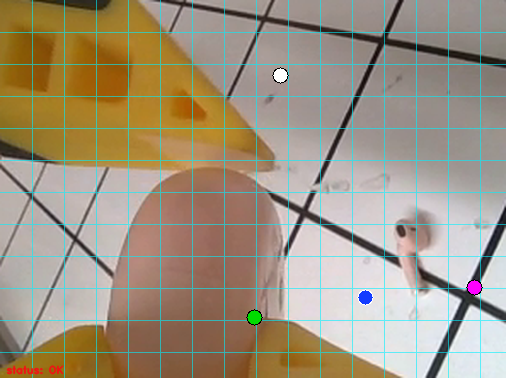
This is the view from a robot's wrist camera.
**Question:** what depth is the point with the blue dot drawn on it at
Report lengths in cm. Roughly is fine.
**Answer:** 33 centimetres

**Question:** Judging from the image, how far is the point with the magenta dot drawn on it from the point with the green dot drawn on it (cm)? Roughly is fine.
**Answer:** 22 centimetres

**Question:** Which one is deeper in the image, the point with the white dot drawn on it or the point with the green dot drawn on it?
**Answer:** the point with the white dot drawn on it

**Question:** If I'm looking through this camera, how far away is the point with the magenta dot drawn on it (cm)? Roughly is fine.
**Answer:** 29 centimetres

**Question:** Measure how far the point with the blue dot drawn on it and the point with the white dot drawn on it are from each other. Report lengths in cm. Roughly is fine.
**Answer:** 15 centimetres

